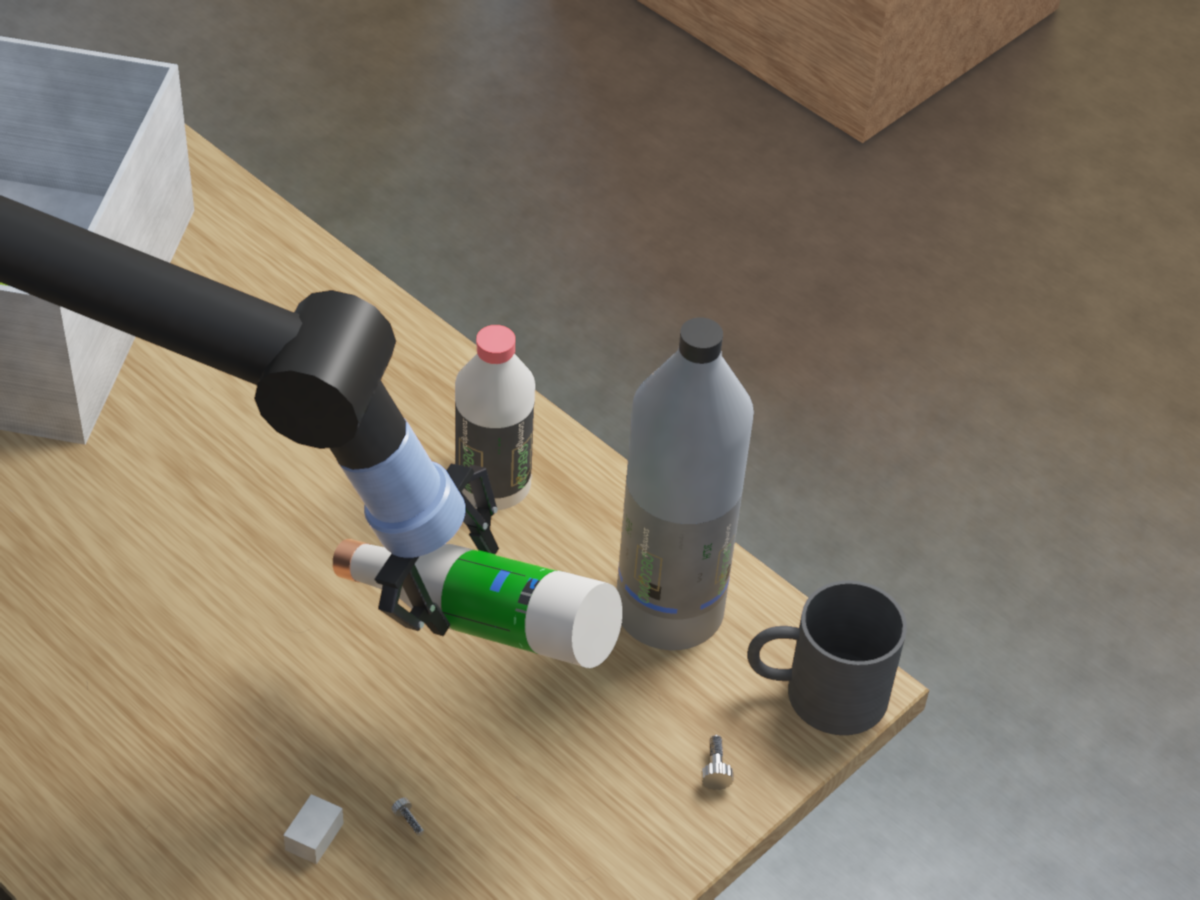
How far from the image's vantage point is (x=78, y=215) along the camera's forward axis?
6.800 feet

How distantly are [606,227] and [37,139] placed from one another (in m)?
1.21

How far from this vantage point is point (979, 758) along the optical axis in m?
2.58

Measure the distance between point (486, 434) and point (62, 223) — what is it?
44.7 cm

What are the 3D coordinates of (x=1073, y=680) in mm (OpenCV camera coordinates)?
(559, 272, 2660)

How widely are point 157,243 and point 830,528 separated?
3.573ft

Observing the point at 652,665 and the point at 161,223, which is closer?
the point at 652,665

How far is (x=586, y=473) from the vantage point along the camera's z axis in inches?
74.65

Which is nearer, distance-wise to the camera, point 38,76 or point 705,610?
point 705,610

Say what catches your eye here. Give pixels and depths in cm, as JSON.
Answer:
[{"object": "bolt", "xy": [716, 768], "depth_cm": 167.6}, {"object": "bottle", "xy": [683, 493], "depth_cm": 163.6}]

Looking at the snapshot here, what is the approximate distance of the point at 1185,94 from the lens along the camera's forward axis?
11.178ft

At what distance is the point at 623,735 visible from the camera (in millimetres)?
1720

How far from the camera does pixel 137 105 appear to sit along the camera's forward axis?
6.561ft

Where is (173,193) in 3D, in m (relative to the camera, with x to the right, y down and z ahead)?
(-0.382, -0.229, 2.016)

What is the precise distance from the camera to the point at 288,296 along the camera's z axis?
2020 mm

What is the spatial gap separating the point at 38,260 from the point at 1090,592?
1.65 m

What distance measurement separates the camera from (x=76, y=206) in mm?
2080

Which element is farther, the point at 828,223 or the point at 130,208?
the point at 828,223
